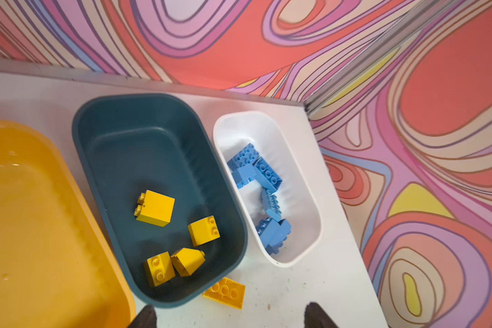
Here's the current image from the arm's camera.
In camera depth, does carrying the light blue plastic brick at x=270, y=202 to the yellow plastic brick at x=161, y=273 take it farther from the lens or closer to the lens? Closer
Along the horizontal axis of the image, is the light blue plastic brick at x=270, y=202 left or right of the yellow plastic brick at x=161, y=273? Right
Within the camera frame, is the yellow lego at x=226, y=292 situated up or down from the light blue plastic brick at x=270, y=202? Down
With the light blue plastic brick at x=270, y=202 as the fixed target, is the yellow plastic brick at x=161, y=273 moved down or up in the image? Up
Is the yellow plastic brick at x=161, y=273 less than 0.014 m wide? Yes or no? No
